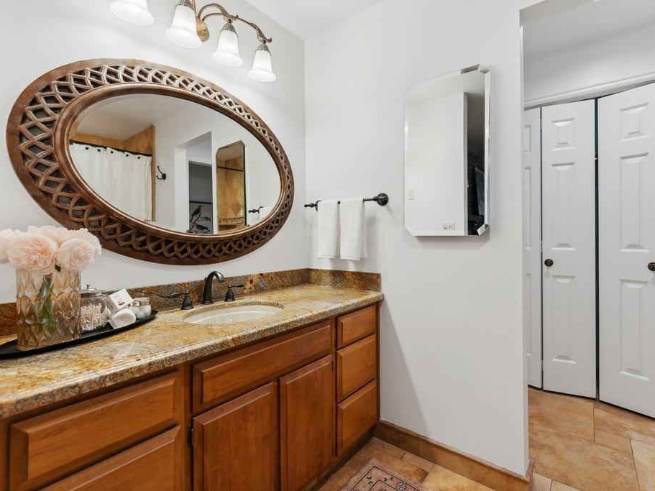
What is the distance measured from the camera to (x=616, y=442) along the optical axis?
1794 millimetres

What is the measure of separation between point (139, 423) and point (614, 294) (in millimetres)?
2704

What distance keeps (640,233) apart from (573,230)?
350 mm

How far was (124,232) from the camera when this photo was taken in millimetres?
1396

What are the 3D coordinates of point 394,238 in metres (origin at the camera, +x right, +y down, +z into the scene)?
(0.38, -0.04, 1.88)

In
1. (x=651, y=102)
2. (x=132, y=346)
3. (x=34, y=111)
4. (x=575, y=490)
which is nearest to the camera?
(x=132, y=346)

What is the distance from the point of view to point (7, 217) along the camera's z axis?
1160mm

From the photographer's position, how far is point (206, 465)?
106 centimetres

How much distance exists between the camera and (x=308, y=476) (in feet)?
4.68

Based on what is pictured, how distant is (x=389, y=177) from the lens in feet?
6.20

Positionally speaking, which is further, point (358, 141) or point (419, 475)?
point (358, 141)

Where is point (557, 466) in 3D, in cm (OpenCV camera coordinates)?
(116, 111, 164)

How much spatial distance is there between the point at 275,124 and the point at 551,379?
264 cm

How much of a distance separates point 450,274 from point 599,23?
77.9 inches

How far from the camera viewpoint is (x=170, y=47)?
159cm

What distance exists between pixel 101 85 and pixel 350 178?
1.28 metres

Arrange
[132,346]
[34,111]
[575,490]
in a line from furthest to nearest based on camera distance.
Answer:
[575,490], [34,111], [132,346]

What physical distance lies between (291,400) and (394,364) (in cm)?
76

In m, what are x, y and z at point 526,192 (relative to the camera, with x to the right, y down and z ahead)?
(1.49, -0.40, 2.44)

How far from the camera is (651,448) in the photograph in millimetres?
1729

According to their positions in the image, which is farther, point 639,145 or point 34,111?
point 639,145

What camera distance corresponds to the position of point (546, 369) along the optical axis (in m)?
2.40
